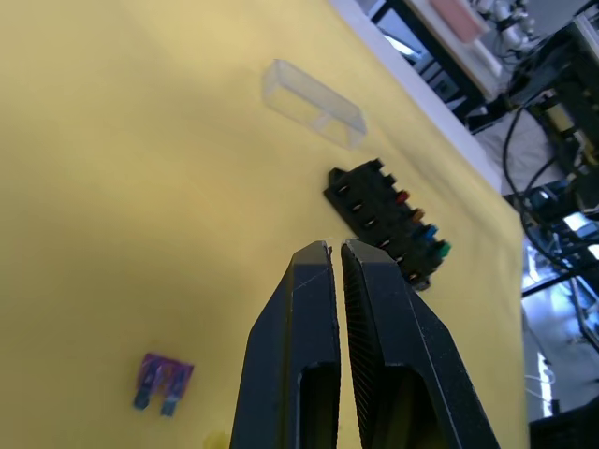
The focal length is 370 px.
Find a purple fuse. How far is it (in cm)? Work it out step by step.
Location: (165, 381)
Endpoints: (137, 379), (183, 391)
Apparent size = √((183 − 137)² + (391 − 379)²) = 48 px
True size ≈ 1.7 cm
Distance from the camera = focal length × true size ÷ apparent size = 370 × 1.7 ÷ 48 = 13.1 cm
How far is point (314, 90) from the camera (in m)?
0.29
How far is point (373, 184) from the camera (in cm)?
26.2
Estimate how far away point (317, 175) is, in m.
0.28
